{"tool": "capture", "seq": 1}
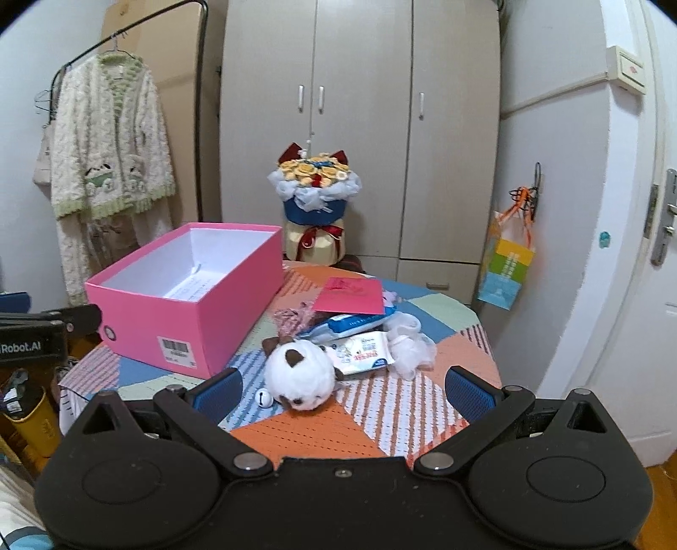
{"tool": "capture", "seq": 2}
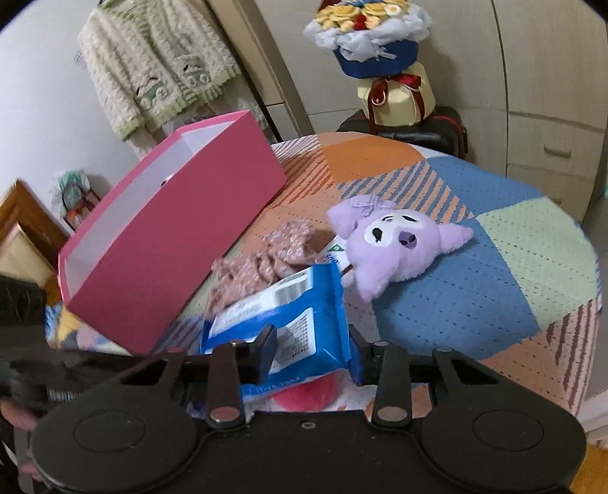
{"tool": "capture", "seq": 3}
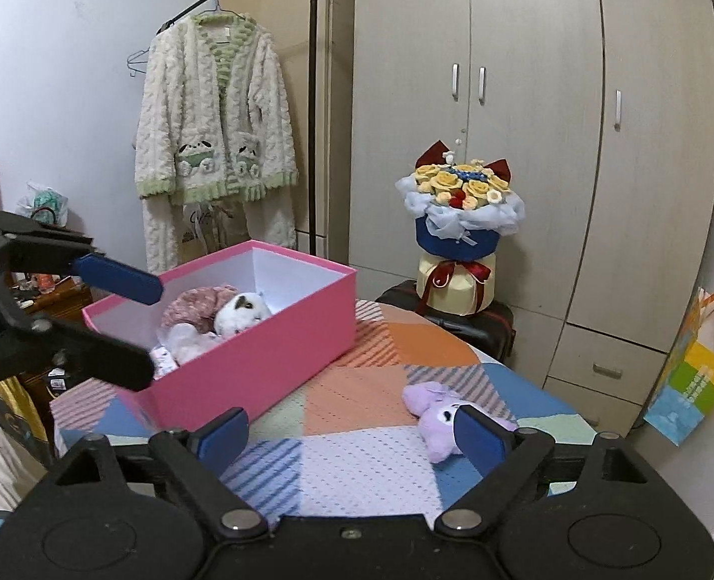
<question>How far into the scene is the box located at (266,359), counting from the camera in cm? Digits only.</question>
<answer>36.4</answer>
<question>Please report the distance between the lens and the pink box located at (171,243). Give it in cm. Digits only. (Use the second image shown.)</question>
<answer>25.8</answer>
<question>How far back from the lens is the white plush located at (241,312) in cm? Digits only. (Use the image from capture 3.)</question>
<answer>43.8</answer>
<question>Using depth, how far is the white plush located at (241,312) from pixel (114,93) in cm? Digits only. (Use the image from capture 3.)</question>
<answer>145.9</answer>
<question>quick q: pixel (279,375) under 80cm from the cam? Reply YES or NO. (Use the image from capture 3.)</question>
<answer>YES</answer>
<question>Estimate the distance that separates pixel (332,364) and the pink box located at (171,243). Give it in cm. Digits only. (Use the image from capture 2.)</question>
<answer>21.2</answer>
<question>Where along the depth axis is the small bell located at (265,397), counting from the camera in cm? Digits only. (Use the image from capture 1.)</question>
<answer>32.4</answer>
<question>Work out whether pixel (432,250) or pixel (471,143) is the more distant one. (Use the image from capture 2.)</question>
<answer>pixel (471,143)</answer>
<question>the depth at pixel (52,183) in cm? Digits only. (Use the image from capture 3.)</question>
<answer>110.7</answer>
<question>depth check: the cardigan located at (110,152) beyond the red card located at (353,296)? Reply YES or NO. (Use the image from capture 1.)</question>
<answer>YES</answer>
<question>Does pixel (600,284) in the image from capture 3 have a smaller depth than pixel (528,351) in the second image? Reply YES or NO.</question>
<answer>NO</answer>
